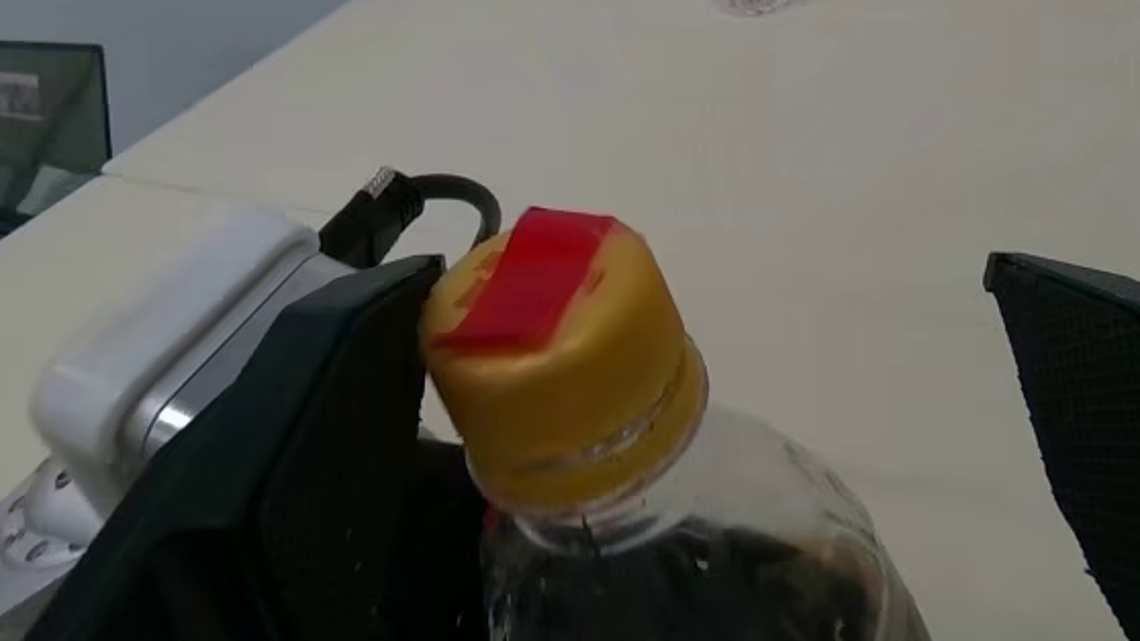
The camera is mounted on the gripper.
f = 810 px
How wide is the yellow-and-red cap at (564, 354) from the gripper's point of view?
2.7 cm
What distance is the yellow-and-red cap at (564, 354) from the camera at?
8.1 cm
